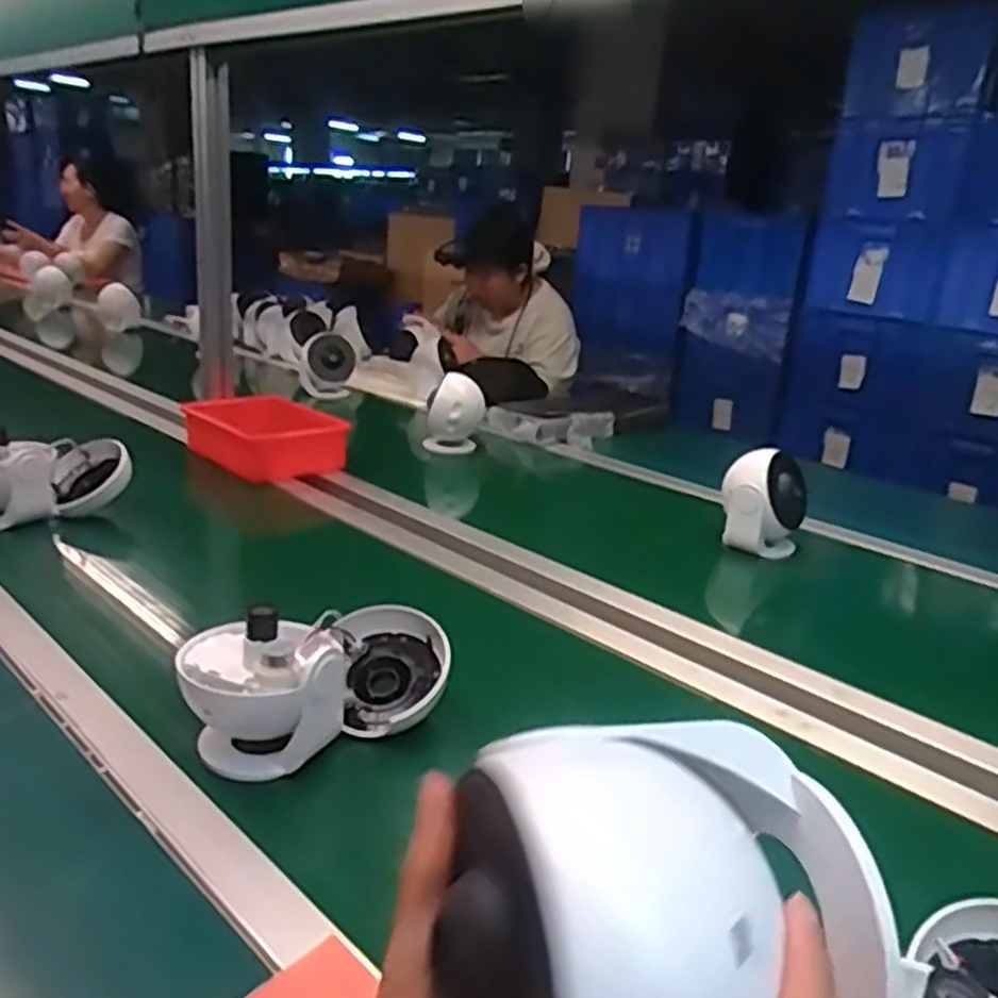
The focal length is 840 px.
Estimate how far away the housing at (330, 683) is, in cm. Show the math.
Endpoints: (196, 741), (450, 643)
Actual span ≈ 22.0 cm
Span in the image = sqrt((450 - 196)^2 + (741 - 643)^2) = 272 px
Depth = focal length * actual span / span in the image = 840 * 22.0 / 272 = 67.9 cm
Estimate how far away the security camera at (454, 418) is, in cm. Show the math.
Endpoints: (454, 372), (454, 455)
Actual span ≈ 15.3 cm
Span in the image = 455 - 372 = 83 px
Depth = focal length * actual span / span in the image = 840 * 15.3 / 83 = 154.8 cm
